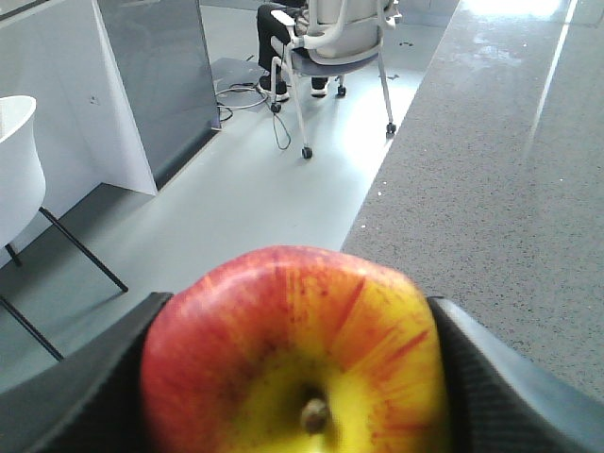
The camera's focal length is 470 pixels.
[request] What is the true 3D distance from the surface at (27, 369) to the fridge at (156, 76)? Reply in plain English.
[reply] Straight-line distance, the surface at (27, 369) to the fridge at (156, 76): 48.7 in.
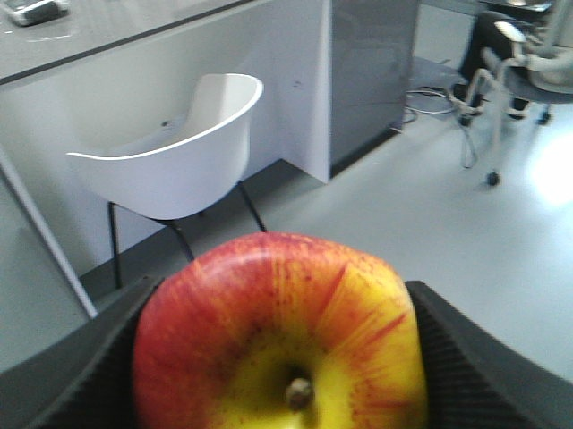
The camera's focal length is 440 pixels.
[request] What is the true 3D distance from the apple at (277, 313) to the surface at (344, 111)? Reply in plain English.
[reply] Straight-line distance, the apple at (277, 313) to the surface at (344, 111): 75.6 in.
